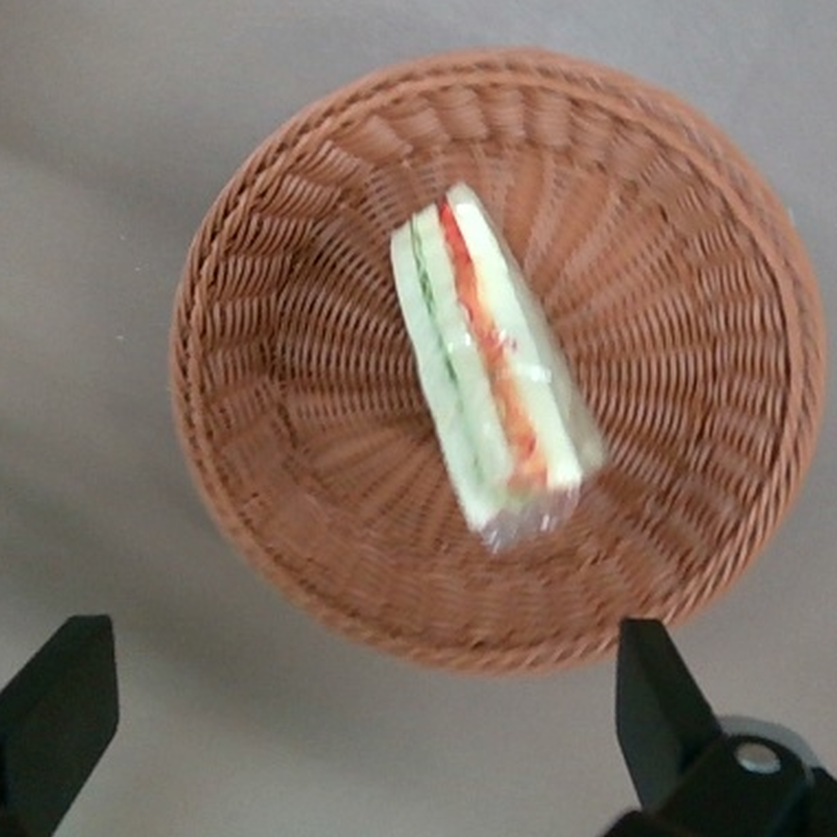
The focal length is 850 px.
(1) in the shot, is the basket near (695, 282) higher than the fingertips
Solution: yes
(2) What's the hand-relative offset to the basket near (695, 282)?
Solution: right 13.7 cm, up 4.6 cm and forward 25.2 cm
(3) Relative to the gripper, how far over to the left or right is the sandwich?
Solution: right 3.2 cm
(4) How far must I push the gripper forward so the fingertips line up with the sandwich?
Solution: 17.7 cm
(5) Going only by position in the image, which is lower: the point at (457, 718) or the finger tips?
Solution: the point at (457, 718)
